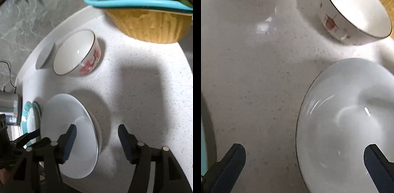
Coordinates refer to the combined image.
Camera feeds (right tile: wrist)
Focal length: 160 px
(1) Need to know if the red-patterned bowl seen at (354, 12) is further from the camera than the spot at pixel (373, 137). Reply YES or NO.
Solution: YES
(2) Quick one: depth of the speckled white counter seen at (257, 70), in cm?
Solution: The speckled white counter seen at (257, 70) sits about 15.9 centimetres away.
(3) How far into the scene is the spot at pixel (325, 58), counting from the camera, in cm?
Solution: 19.1 centimetres from the camera.
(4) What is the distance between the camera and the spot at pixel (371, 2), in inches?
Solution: It's about 9.1 inches away.
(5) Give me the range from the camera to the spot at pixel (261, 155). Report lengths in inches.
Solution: I'd estimate 5.6 inches.
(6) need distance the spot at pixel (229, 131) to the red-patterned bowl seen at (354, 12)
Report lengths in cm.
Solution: It's about 25.2 centimetres.
